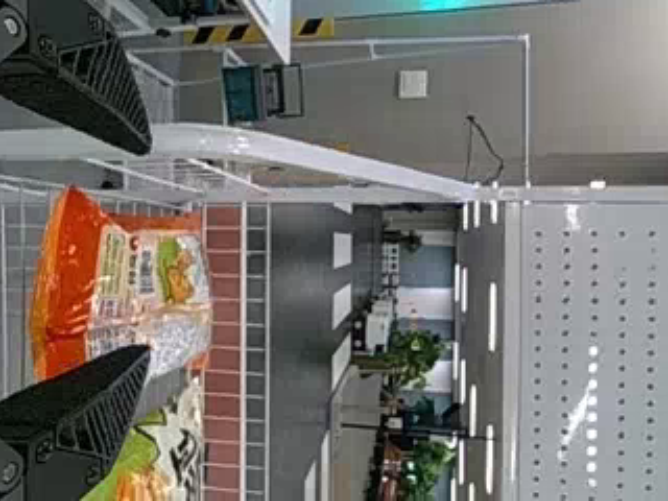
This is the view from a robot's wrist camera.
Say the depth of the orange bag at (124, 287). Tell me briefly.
The camera is separated from the orange bag at (124, 287) by 0.30 m.
